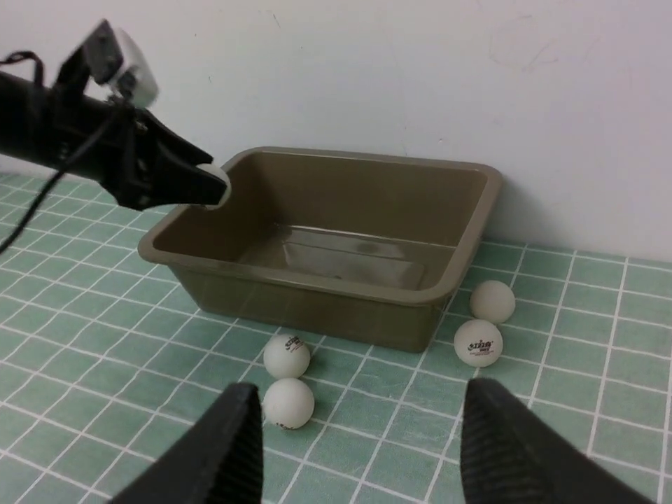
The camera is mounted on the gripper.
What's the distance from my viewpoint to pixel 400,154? 674 millimeters
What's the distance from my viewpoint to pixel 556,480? 80 millimeters
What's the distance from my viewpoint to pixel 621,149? 564 millimeters
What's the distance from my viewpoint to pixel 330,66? 646 millimeters
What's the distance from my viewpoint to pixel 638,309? 556 millimeters
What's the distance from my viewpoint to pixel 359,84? 643 millimeters
